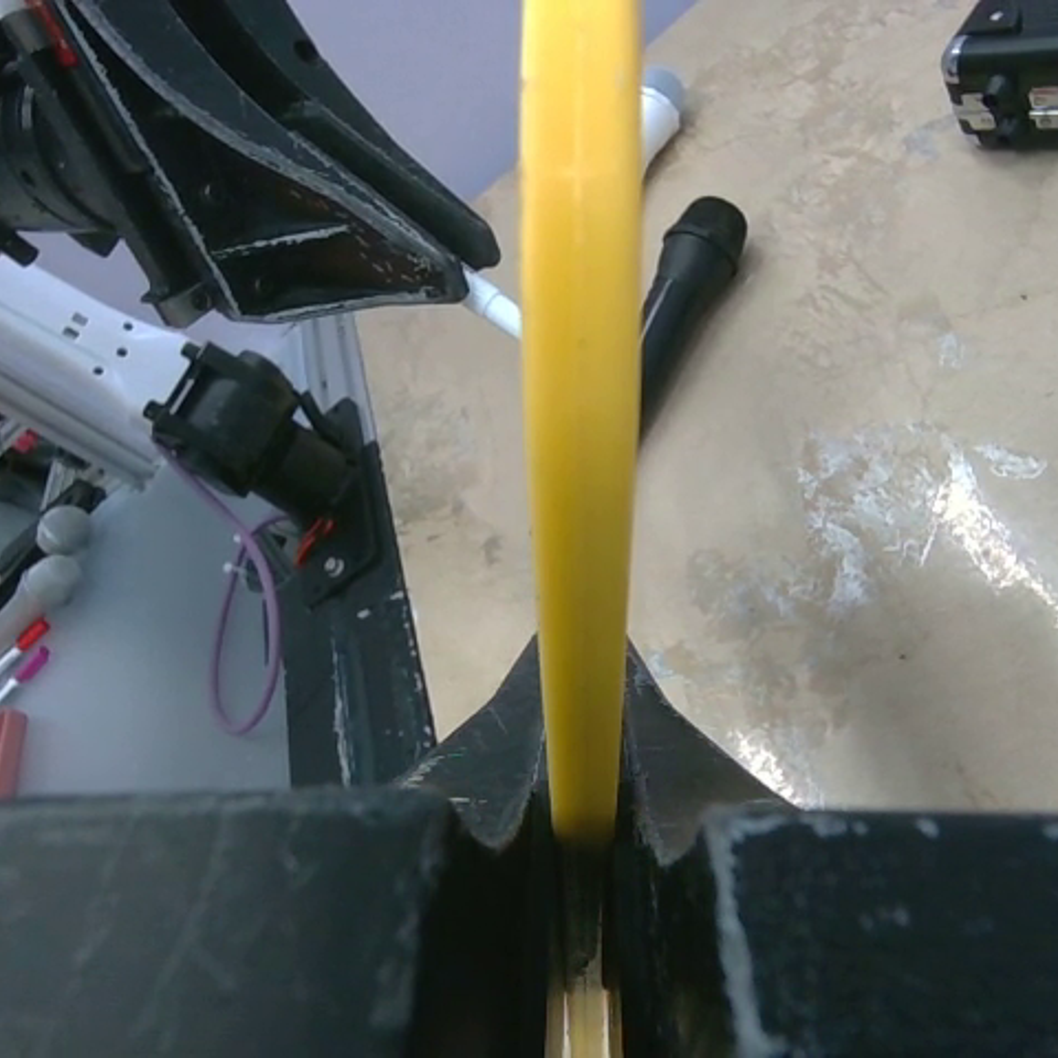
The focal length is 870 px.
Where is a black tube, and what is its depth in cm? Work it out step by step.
Position in the image: (699, 258)
Edges: (647, 430), (716, 200)
Size in the image = √((716 - 647)² + (430 - 200)²) = 240 px
Actual size ≈ 14.3 cm
Distance = focal length × actual size / size in the image = 870 × 14.3 / 240 = 51.8 cm
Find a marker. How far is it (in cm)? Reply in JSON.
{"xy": [38, 660], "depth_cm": 84.9}
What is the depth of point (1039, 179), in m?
0.44
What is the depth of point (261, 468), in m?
0.60
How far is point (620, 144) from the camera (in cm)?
5.4
